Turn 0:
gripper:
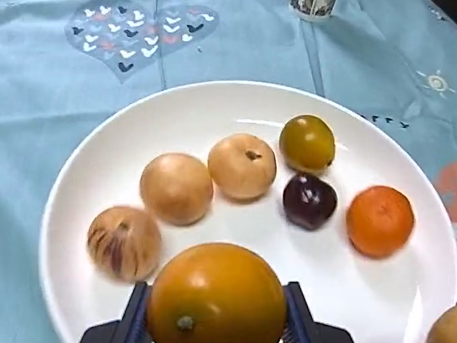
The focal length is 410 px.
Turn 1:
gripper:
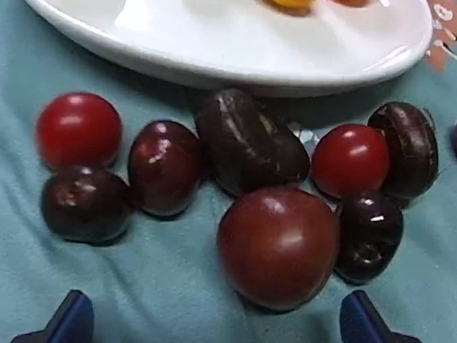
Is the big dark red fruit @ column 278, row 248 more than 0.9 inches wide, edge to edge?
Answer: Yes.
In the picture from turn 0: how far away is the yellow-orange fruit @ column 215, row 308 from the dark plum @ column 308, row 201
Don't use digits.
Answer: Seven inches.
